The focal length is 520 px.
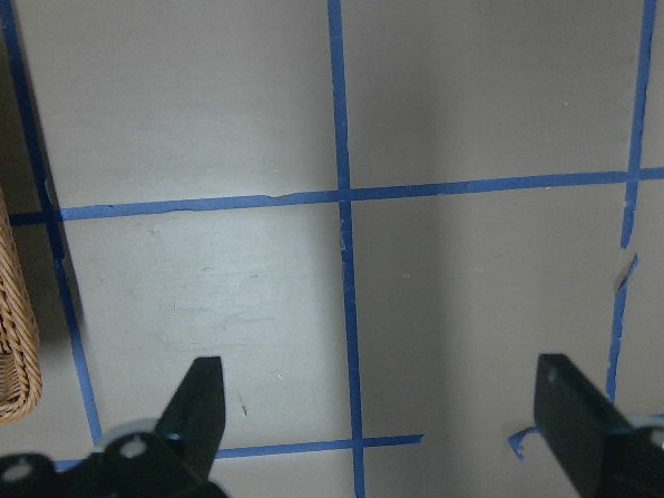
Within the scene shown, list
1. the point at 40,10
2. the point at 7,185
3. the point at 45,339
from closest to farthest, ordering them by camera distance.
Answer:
the point at 40,10 < the point at 7,185 < the point at 45,339

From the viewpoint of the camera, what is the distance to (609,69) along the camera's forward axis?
0.393 metres

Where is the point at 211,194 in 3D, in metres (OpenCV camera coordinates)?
(-0.096, -0.043, 0.416)

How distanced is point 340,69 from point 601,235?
0.835 ft

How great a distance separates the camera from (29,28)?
0.377m

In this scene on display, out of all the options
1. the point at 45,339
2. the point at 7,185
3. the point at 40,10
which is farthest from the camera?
the point at 45,339

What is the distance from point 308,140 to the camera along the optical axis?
0.405m

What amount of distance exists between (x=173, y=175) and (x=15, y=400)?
20.8 centimetres

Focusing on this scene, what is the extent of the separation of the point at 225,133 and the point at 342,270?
145 mm

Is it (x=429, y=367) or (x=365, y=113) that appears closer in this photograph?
(x=365, y=113)

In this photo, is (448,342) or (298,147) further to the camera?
(448,342)

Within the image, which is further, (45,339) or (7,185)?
(45,339)

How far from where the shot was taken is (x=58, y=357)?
0.453 m

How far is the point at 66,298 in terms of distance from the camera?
43.8 cm

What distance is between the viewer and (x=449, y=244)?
432 mm

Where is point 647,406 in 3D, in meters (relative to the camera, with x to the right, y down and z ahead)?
(0.293, 0.146, 0.479)

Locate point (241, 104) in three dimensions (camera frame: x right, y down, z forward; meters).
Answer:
(-0.069, -0.110, 0.396)

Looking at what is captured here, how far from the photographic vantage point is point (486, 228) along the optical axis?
428 mm

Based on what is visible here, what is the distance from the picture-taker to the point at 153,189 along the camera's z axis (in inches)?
16.29

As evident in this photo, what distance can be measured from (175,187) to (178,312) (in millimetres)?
107

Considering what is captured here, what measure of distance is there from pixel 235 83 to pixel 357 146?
103mm

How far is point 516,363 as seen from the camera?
1.524 feet
